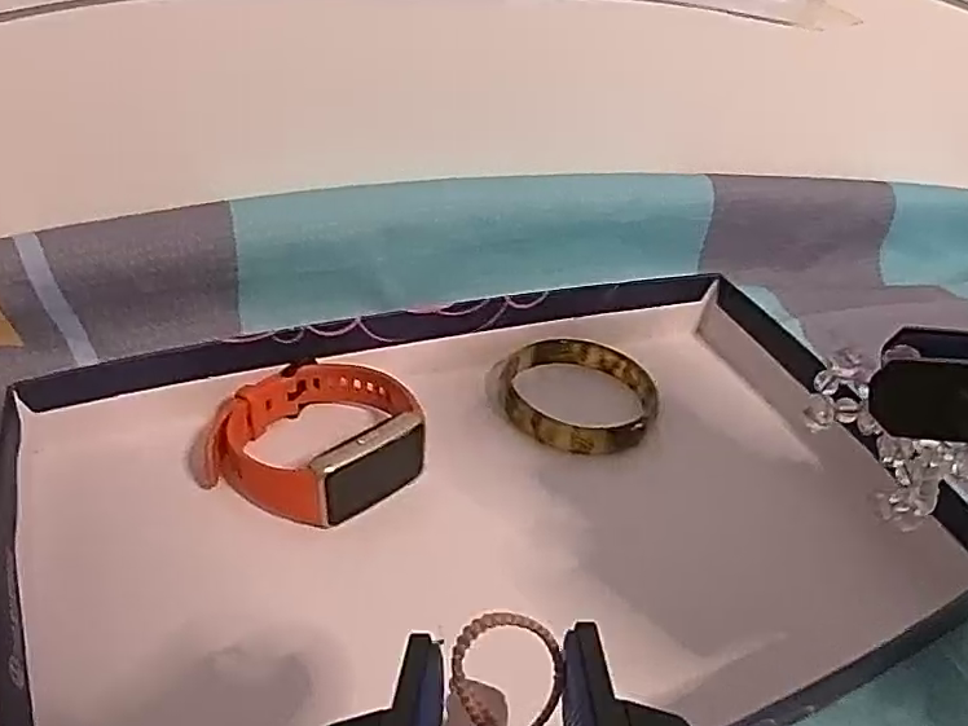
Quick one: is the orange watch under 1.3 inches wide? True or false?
false
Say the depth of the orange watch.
Along the camera's viewing axis, the orange watch is 9.3 inches out.
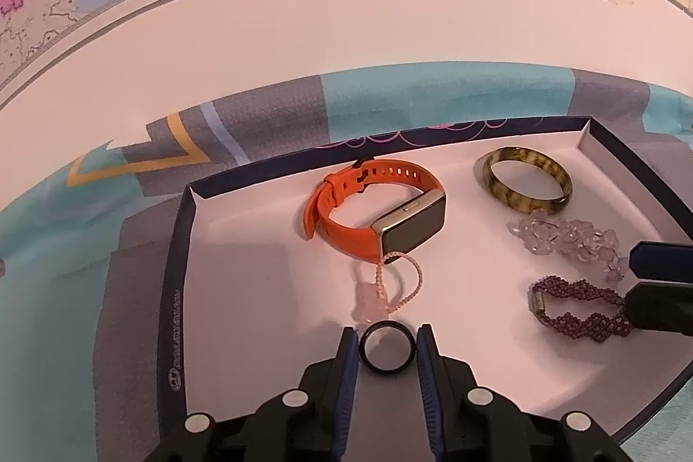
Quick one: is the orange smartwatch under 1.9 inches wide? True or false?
false
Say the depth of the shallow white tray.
Along the camera's viewing axis, the shallow white tray is 5.7 inches out.
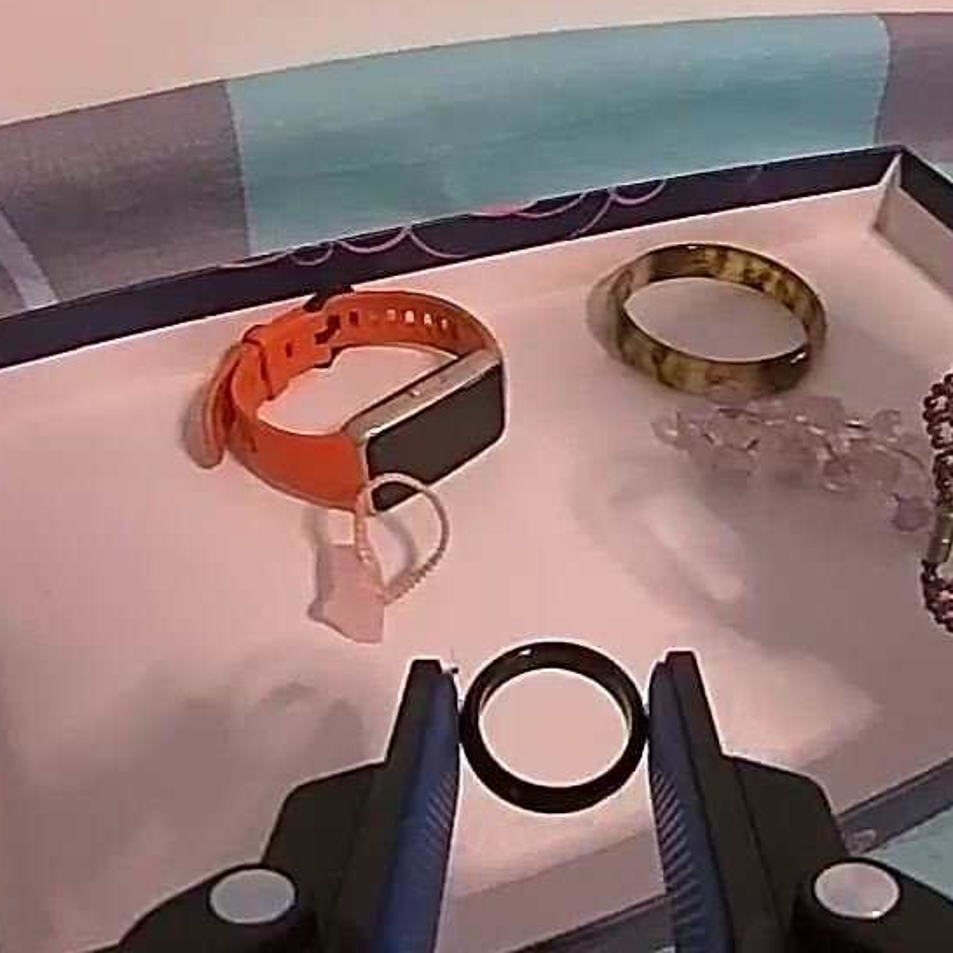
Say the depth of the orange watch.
Along the camera's viewing axis, the orange watch is 9.4 inches out.
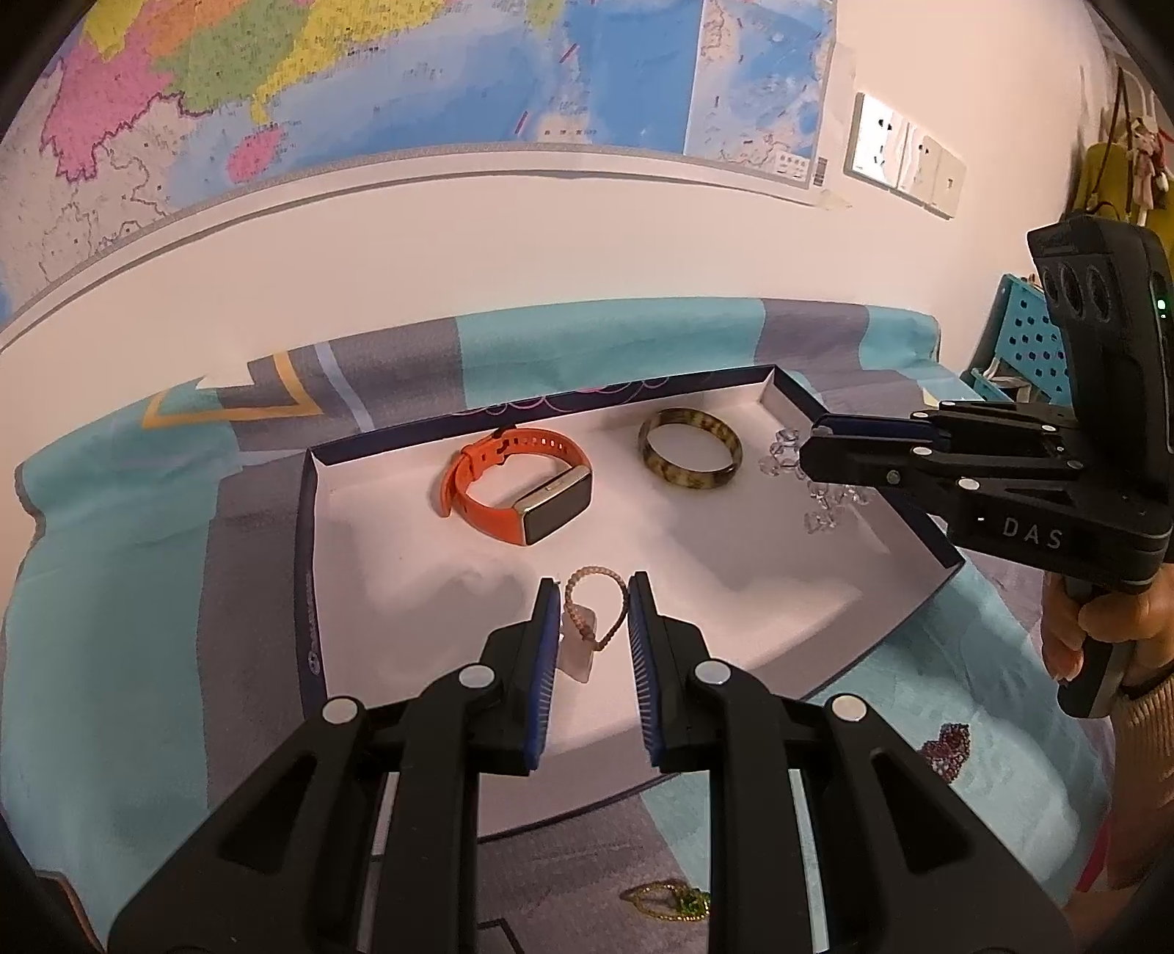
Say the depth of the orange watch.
Along the camera's viewing axis, the orange watch is 7.8 inches out.
